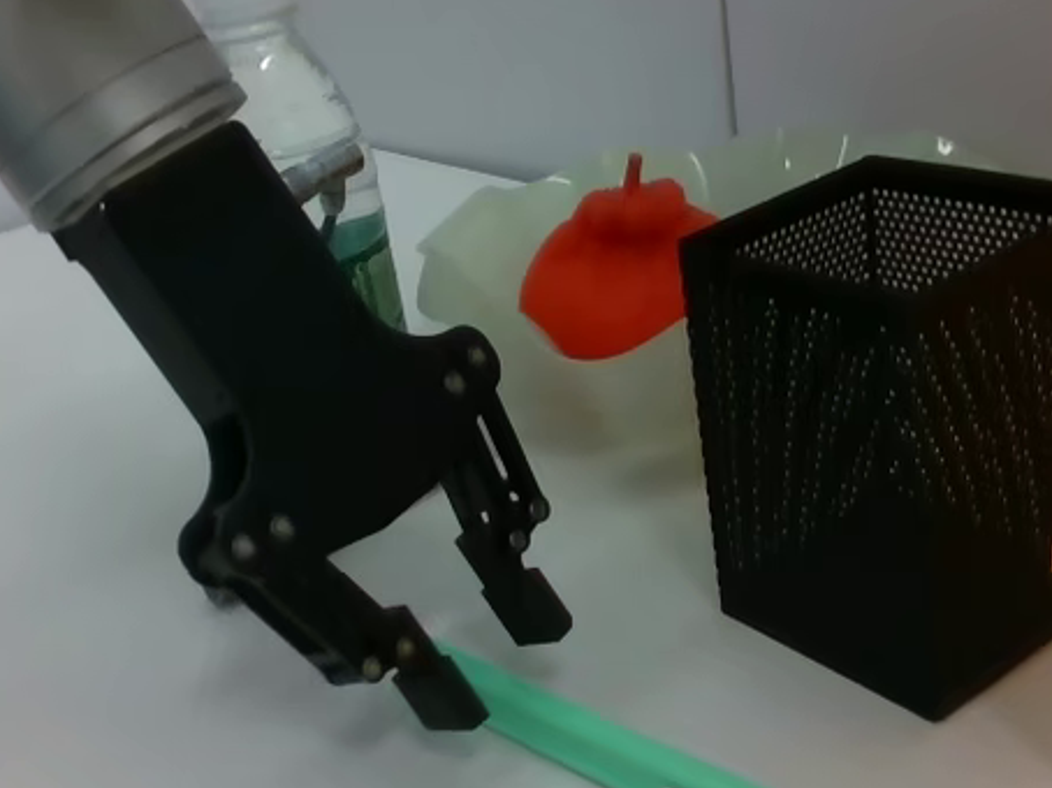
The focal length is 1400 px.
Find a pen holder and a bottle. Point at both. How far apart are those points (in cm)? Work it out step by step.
Pen holder: at (902, 323), depth ≈ 28.7 cm
Bottle: at (300, 114), depth ≈ 44.5 cm
Offset across the image ≈ 16.0 cm
Depth offset = 44.5 - 28.7 = 15.8 cm
Distance = √(offset across the image² + depth offset²) = √(16.0² + 15.8²) = 22.5 cm
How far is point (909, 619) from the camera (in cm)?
32.4
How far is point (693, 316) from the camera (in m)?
0.345
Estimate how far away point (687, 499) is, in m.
0.441
